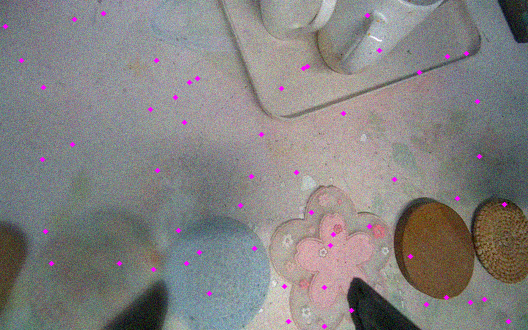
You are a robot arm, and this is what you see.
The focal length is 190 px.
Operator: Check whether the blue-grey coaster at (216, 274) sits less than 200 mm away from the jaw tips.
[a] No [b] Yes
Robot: [b]
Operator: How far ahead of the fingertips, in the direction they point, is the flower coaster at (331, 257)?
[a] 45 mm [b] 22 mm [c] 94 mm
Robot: [c]
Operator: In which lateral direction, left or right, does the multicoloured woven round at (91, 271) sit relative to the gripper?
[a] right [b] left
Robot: [b]
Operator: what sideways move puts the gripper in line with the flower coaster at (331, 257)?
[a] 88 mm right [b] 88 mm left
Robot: [a]
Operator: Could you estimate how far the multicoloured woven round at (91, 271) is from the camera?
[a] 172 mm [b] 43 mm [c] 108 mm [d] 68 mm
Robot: [a]
